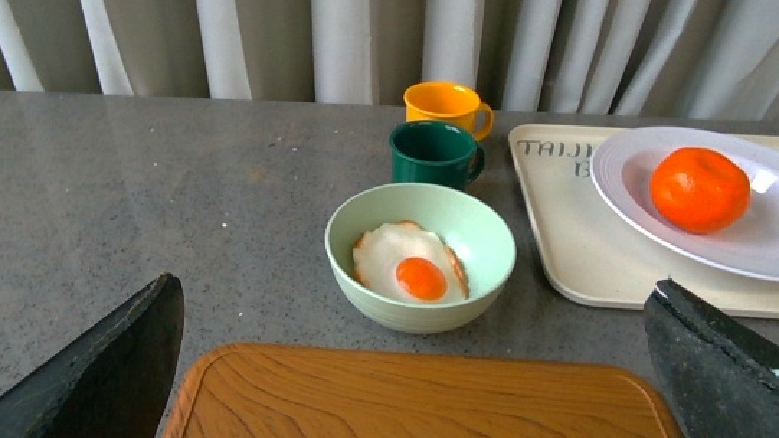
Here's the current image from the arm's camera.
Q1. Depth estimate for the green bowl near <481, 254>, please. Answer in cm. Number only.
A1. 42.6

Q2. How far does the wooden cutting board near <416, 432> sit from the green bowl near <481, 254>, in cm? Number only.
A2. 14.7

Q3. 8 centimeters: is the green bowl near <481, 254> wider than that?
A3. yes

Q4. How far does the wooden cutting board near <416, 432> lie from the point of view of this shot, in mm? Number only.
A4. 322

